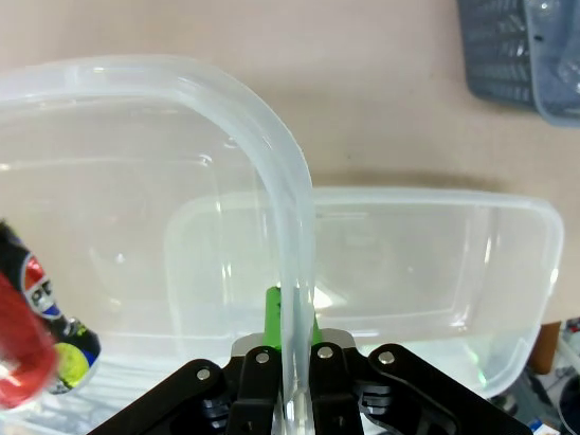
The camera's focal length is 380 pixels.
| lens-to-pixel (x=313, y=24) distance | 30.8 centimeters |
| closer to viewer pixel (x=437, y=411) vs pixel (x=233, y=320) | Pixel (x=437, y=411) |
| viewer distance to pixel (x=558, y=370) | 159.8 centimeters |
| distance between pixel (x=313, y=24) and pixel (x=233, y=320) | 29.0 centimeters |
| pixel (x=525, y=138) depth (from camera) | 34.4 centimeters |
| pixel (x=333, y=420) distance to camera | 8.1 centimeters |
| pixel (x=540, y=366) depth from viewpoint | 149.1 centimeters |
| point-to-point distance pixel (x=333, y=420)–pixel (x=558, y=370) | 223.3 centimeters |
